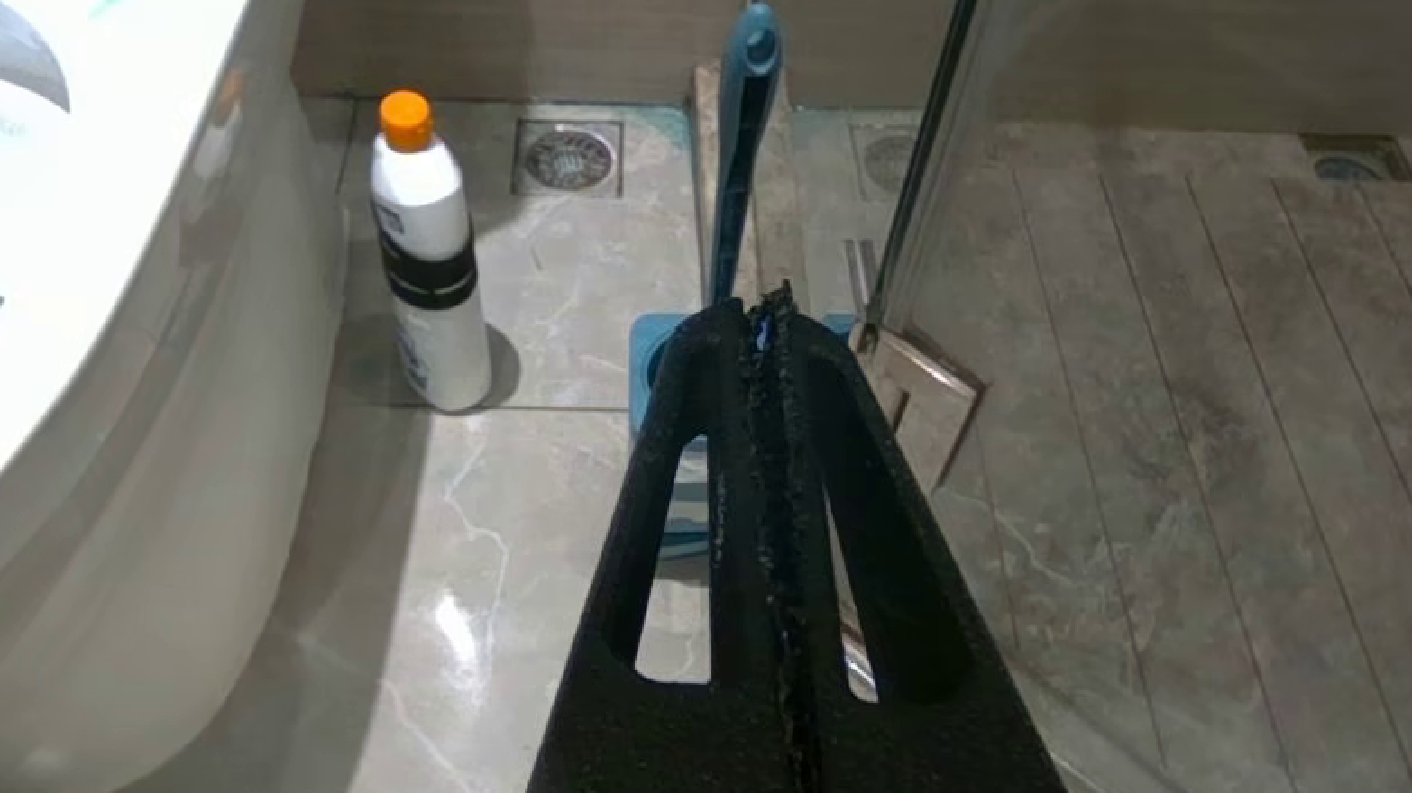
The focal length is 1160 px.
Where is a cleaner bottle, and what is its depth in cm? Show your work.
Location: (426, 265)
Edges: (381, 258), (476, 243)
Size in the image = sqrt((476 - 381)**2 + (258 - 243)**2) = 96 px
Real size ~ 6.4 cm
Depth = focal length * real size / size in the image = 1160 * 6.4 / 96 = 77.3 cm
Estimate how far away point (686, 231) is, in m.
1.000
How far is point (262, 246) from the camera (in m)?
0.687
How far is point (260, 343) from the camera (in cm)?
72.6
